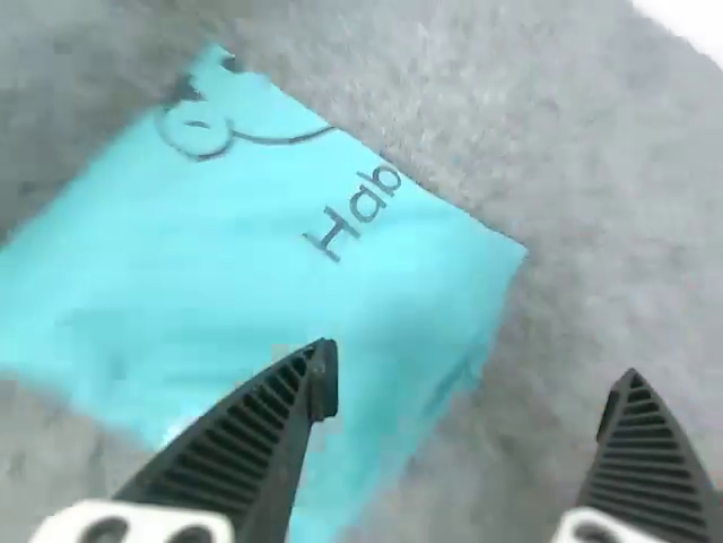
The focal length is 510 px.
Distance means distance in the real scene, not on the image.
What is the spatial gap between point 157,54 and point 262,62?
46 mm

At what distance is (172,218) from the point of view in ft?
0.709

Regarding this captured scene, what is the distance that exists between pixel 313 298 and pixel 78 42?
0.488 ft

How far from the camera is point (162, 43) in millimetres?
228

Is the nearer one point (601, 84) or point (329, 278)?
point (329, 278)

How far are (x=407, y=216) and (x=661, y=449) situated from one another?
0.556 feet

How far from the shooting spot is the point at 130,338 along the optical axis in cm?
20.4

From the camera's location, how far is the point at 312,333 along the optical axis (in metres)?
0.223

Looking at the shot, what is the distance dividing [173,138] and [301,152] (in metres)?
0.055

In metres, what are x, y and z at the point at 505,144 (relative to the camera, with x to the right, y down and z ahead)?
(0.069, -0.066, 0.266)

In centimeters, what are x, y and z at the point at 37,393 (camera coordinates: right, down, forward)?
(-12.6, 4.6, 19.3)

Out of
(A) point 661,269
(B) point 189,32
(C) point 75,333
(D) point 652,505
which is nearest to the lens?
(D) point 652,505

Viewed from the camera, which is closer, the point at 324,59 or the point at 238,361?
the point at 238,361

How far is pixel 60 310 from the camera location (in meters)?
0.200

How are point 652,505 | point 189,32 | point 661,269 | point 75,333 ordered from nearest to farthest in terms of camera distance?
point 652,505, point 75,333, point 189,32, point 661,269

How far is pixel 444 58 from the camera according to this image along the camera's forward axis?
0.265 meters

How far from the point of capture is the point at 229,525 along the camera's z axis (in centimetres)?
7.1

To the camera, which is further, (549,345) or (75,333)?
(549,345)

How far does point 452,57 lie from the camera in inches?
10.49

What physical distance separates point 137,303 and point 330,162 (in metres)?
0.104

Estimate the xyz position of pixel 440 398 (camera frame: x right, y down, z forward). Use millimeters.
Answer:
(31, 58, 233)

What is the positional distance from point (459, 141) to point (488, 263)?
0.063 metres

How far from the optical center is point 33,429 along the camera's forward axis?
0.191 meters
